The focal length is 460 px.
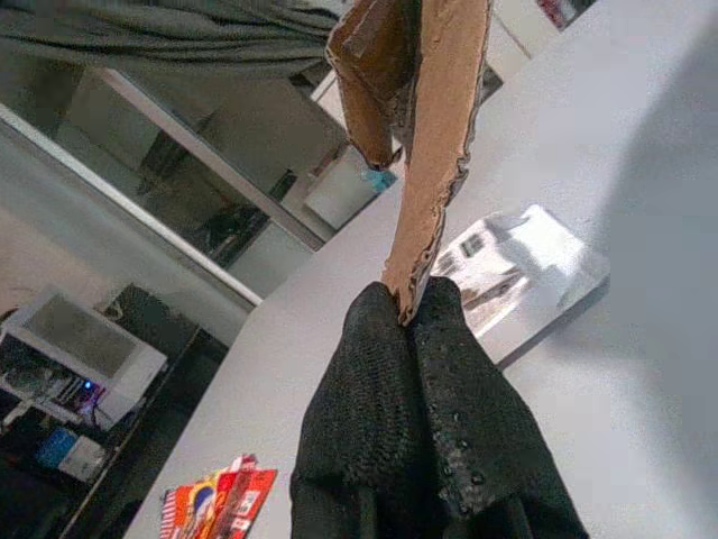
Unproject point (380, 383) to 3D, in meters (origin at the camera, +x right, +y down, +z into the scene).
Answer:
(0.003, 0.016, 0.064)

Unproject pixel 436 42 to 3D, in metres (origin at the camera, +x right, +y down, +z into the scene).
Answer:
(0.019, -0.057, 0.115)

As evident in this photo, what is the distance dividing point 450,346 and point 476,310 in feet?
0.610

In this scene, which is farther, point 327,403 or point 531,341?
point 531,341

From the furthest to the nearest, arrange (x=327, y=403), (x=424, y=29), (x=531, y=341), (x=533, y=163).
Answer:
(x=533, y=163)
(x=531, y=341)
(x=424, y=29)
(x=327, y=403)

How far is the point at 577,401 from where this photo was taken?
193 millimetres

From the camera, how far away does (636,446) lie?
6.39 inches

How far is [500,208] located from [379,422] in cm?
33.0

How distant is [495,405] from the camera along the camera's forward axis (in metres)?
0.062

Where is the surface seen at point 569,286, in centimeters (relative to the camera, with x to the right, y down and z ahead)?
(10.9, 1.0, 23.9)

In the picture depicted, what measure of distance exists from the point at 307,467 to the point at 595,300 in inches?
7.90

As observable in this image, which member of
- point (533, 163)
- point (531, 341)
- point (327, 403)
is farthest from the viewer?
point (533, 163)

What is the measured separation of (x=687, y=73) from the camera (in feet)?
0.941

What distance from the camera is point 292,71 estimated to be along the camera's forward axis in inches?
50.25

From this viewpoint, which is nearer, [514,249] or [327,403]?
[327,403]

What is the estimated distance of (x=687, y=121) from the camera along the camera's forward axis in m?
0.256

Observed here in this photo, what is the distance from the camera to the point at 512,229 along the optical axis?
0.312m

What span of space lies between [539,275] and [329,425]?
219 mm

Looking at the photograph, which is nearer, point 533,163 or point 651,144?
point 651,144

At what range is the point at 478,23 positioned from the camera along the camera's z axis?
87mm

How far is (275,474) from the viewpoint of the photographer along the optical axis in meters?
0.378

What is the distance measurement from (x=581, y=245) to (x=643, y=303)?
6.3cm

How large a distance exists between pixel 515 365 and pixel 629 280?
0.225 ft
